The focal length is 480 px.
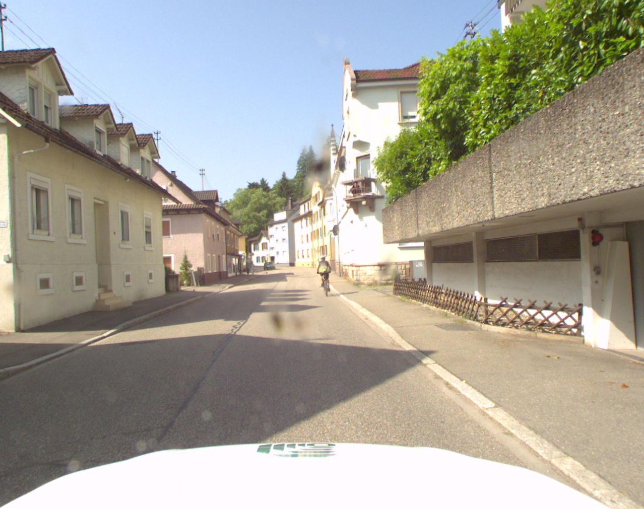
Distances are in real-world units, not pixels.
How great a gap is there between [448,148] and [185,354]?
7273 mm

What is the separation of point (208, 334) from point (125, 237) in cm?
1136

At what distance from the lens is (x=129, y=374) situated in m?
6.99

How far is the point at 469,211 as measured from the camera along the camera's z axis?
958cm

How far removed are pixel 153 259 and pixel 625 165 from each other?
21181 mm

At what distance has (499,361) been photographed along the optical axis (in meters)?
6.98

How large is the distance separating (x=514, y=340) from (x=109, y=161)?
15.4 metres

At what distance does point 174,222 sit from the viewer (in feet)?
116

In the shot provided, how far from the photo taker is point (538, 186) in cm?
696

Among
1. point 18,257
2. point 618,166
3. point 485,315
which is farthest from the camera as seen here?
point 18,257

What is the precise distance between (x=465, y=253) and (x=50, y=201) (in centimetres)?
1250

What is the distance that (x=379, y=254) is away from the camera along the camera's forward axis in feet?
86.3

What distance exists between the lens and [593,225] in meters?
8.49

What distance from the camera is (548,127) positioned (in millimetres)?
6533

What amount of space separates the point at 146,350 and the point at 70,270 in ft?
23.8

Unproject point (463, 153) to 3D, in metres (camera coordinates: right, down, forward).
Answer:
(3.20, -2.28, 11.35)

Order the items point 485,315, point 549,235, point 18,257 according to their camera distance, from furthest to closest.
point 18,257 → point 549,235 → point 485,315

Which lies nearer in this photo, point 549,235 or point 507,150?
point 507,150

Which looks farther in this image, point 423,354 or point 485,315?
point 485,315

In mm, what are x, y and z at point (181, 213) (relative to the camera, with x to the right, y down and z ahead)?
(-10582, -3027, 35310)

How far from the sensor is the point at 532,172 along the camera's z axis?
23.3 ft

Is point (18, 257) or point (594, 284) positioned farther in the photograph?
point (18, 257)

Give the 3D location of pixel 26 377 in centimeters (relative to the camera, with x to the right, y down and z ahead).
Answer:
(-485, 197, 750)
